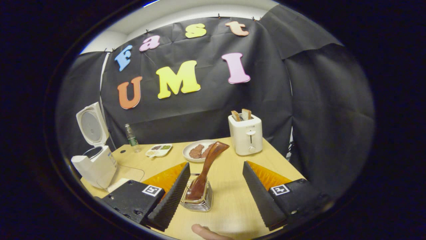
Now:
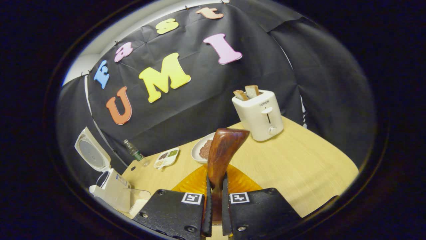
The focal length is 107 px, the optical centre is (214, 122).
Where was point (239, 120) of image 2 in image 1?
[229, 135]
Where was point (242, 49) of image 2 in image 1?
[252, 73]
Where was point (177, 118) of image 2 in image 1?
[177, 119]
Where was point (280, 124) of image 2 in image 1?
[260, 146]
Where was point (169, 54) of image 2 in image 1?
[189, 60]
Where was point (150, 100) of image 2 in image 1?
[159, 96]
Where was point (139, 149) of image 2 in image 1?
[136, 136]
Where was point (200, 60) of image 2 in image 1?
[213, 74]
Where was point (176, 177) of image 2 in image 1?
[163, 167]
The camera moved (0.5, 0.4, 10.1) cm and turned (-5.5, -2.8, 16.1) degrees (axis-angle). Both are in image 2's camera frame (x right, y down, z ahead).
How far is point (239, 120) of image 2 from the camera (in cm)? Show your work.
Same point in image 1: (229, 135)
Lens distortion: small
Without the rotation = (229, 135) rotated by (5.5, 2.8, -16.1) degrees = (236, 119)
Disparity in x = 236 - 239 = -3 px, too small to triangulate
Estimated depth: about 76.1 cm
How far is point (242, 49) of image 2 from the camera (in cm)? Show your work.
Same point in image 1: (252, 73)
Lens distortion: too large to triangulate
Estimated depth: about 58.6 cm
